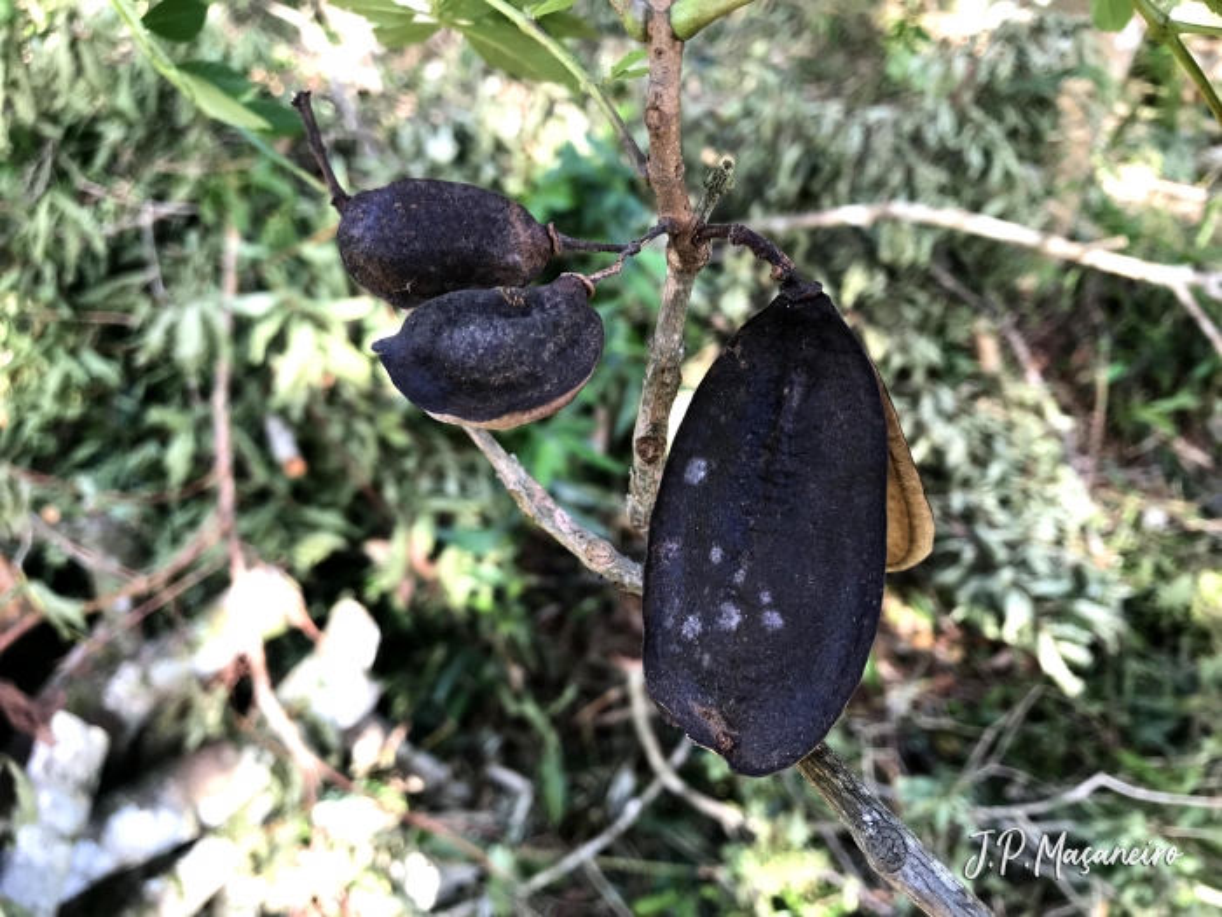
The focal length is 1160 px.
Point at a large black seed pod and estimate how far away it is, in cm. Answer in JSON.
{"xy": [770, 540], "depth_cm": 15.4}
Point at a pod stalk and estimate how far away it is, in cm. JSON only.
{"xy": [320, 149], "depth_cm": 17.3}
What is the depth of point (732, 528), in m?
0.156
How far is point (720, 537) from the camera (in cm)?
15.5
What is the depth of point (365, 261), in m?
0.158
